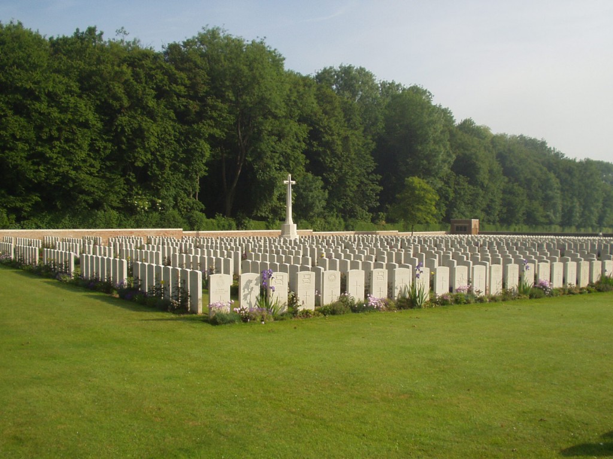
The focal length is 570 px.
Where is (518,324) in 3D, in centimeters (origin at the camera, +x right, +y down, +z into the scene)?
(318, 144, 858)

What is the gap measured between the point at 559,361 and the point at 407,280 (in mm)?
4565

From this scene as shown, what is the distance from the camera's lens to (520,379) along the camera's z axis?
5.59m

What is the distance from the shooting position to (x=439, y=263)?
16.1m

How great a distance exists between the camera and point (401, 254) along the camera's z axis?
51.9ft

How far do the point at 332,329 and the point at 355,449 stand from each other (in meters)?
4.28

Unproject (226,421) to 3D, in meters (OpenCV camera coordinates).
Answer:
(-0.62, 1.49, 4.44)

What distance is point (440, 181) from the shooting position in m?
59.7

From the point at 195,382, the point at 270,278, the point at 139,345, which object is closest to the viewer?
the point at 195,382

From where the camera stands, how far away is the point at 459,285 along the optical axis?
11367mm

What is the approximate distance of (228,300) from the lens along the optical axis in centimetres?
882

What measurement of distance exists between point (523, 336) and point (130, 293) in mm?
7007

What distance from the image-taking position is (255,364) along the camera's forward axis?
604 cm

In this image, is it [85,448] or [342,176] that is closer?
[85,448]

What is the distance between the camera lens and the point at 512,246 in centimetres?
2030

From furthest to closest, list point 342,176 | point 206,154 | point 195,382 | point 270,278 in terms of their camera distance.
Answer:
point 342,176 > point 206,154 > point 270,278 > point 195,382

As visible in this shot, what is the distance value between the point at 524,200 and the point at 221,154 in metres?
44.5

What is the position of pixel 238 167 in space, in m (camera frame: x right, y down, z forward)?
(-5.41, -4.93, 45.41)

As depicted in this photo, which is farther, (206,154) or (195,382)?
(206,154)

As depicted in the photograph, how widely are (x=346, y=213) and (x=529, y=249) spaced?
1415 inches

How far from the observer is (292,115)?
48250 mm

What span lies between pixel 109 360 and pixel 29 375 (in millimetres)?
816

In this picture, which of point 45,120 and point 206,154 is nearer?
point 45,120
